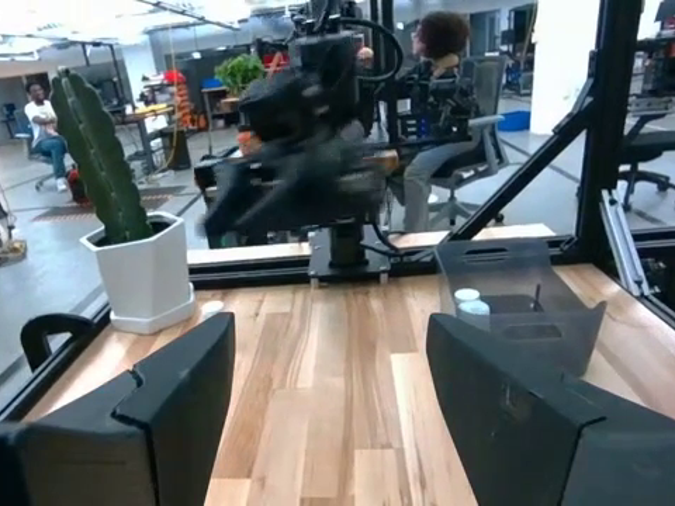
Question: Which is closest to the camera between point <398, 245> and point <117, 196>?
Answer: Point <117, 196>

Question: Which is closest to the camera between point <259, 256> and point <654, 338>?
Answer: Point <654, 338>

Question: Which is closest to the camera between point <294, 385> and point <214, 354>?
Answer: Point <214, 354>

Question: How far away does point <670, 322> sit from the point where this was shot?
Answer: Roughly 56.3 cm

Question: Between point <670, 322> and point <654, 338>, what's the distance?
Answer: Roughly 4.4 cm

